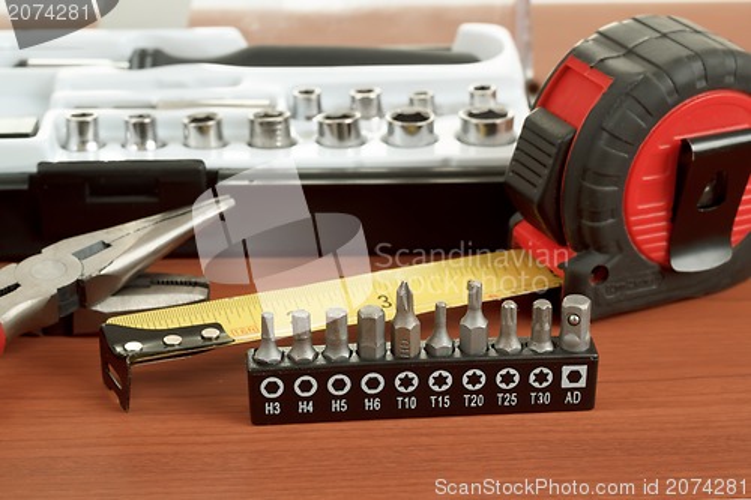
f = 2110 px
How far is the screwdriver bit set at pixel x=425, y=365 from where the picture was taken? 54.5 centimeters
How far does the screwdriver bit set at pixel x=425, y=365 sit from the socket set at pixel x=328, y=125? 11.1 centimeters
How far into the scene is the chrome socket at pixel x=485, y=126, counting from the camera? 62.9 centimeters
Is the screwdriver bit at pixel x=404, y=326 less than 30 centimeters from the camera? No
Identify whichever of the socket set at pixel x=328, y=125 and pixel x=353, y=373 lies farther from the camera. The socket set at pixel x=328, y=125
What is the direct line distance between the screwdriver bit at pixel x=404, y=326 and the tape measure at pixel x=355, y=296? 4.6 centimeters
Find the distance between the chrome socket at pixel x=485, y=126 and pixel x=275, y=257. 7.4 centimeters
